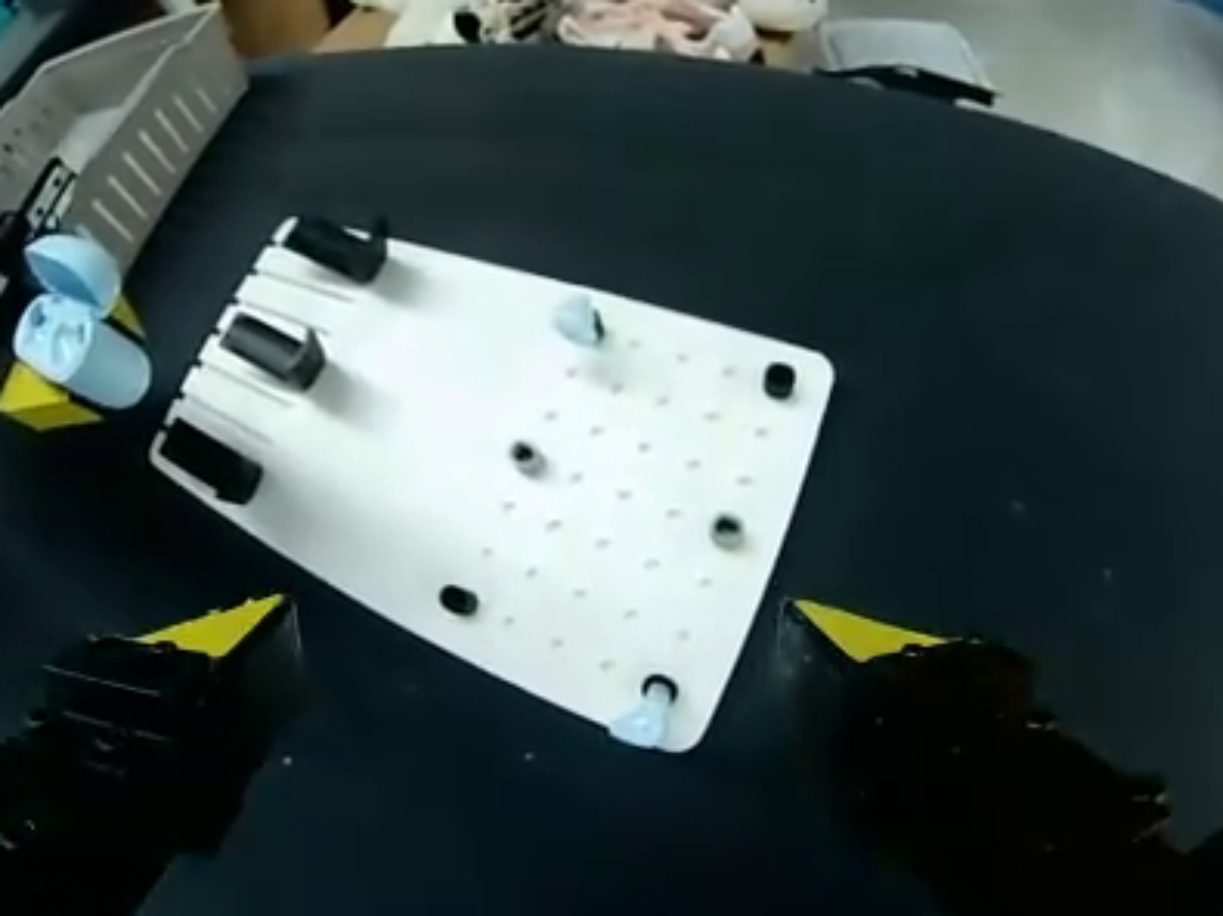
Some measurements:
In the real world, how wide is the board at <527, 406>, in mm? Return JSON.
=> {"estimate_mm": 159}
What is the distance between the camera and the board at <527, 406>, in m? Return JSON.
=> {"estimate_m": 0.265}
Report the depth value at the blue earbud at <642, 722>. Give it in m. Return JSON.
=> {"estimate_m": 0.172}
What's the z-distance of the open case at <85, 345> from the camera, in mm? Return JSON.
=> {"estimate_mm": 153}
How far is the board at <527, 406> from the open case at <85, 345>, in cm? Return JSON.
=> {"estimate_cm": 16.8}
